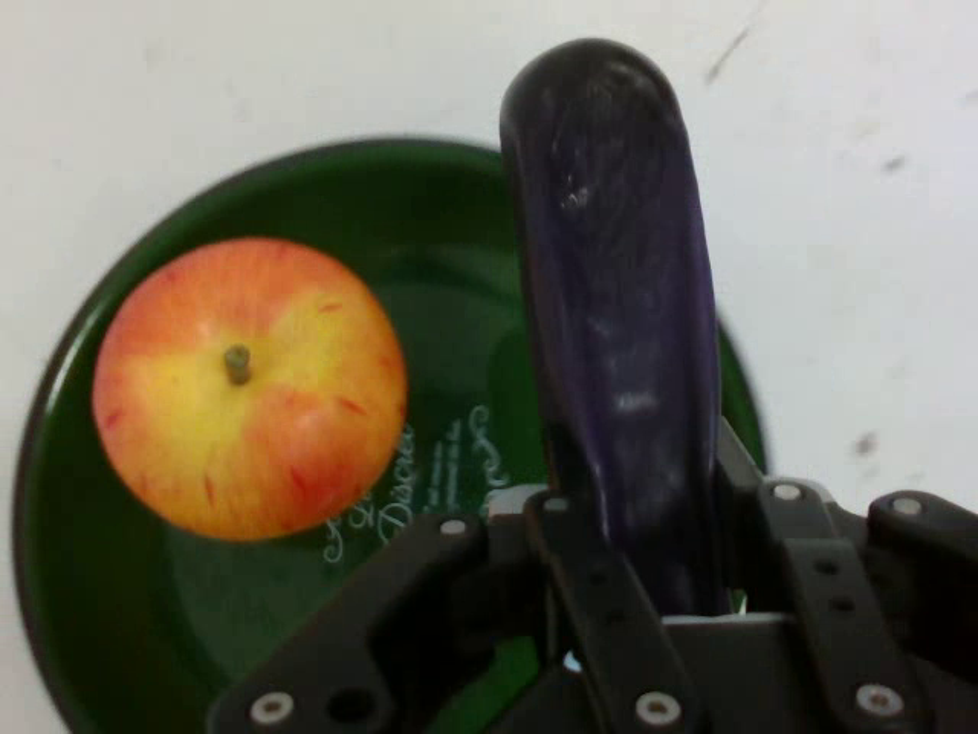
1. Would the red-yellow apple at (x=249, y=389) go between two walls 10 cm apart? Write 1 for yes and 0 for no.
1
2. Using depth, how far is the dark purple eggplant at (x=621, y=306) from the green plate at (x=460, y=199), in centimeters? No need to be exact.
14 cm.
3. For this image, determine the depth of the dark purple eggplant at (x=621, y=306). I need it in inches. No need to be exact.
7 in.
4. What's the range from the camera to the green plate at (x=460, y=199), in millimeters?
298 mm.
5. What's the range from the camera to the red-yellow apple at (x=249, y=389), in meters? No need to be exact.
0.23 m.
